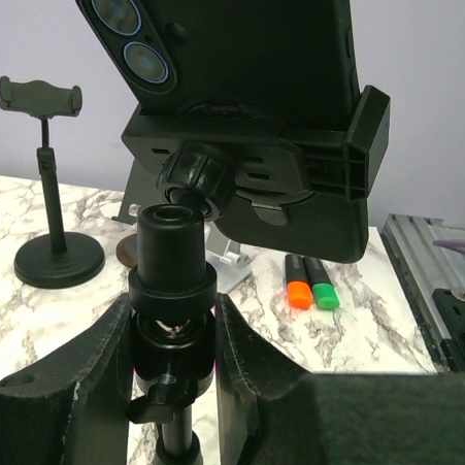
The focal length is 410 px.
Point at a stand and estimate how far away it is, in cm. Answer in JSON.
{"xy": [57, 260], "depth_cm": 50.5}
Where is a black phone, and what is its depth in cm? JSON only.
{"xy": [251, 59], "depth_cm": 10.5}
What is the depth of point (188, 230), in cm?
10.8
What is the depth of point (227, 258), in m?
0.485
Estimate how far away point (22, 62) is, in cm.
66.7
